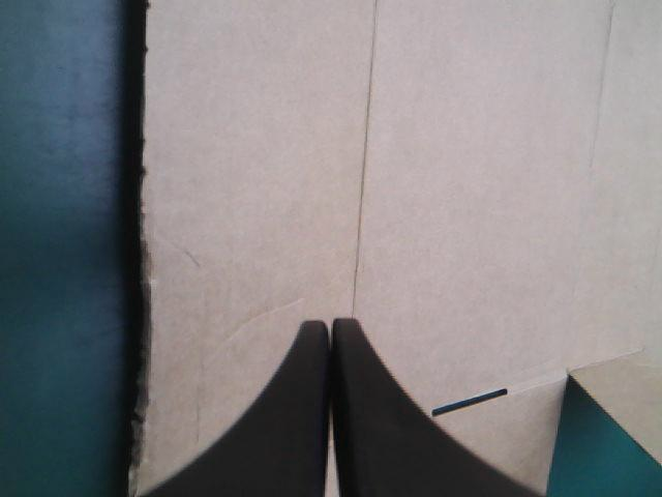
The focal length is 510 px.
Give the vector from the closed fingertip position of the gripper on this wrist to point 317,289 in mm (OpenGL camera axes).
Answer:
(-6, 1, -112)

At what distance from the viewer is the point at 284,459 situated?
6.6cm

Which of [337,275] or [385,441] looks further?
[337,275]

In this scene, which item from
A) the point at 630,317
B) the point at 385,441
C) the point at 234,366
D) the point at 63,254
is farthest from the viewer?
the point at 630,317

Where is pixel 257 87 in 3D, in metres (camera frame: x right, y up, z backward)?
(-0.028, 0.055, -0.207)

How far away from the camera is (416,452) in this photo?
0.220 feet

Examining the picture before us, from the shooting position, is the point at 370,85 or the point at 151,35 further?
the point at 370,85

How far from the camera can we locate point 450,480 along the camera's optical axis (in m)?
0.060

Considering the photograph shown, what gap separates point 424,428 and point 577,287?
0.991 feet

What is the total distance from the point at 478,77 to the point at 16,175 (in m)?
0.217

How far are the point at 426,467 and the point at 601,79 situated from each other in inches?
12.94

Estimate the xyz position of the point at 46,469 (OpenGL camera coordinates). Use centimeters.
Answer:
(-9.8, -8.6, -18.1)

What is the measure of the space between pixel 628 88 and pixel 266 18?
0.260 m

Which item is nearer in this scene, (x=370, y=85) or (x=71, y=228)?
(x=71, y=228)

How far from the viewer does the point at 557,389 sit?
33.7 centimetres

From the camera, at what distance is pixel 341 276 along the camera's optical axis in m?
0.238

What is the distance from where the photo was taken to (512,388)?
0.314 m

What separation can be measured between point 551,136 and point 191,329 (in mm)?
233

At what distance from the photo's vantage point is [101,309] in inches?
7.25

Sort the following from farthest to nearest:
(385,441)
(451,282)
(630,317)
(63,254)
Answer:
(630,317), (451,282), (63,254), (385,441)

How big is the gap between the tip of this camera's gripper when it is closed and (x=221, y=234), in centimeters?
9.9

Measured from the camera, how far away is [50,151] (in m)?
0.172

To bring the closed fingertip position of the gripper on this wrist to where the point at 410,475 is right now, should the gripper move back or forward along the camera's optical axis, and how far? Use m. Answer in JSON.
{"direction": "back", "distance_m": 0.059}

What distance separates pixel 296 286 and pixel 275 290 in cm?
1.0

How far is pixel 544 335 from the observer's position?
32.4cm

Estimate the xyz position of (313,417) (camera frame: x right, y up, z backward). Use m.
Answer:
(-0.002, -0.029, -0.077)

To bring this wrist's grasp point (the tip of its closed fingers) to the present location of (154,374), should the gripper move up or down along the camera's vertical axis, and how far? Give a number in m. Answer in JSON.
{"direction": "down", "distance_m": 0.026}
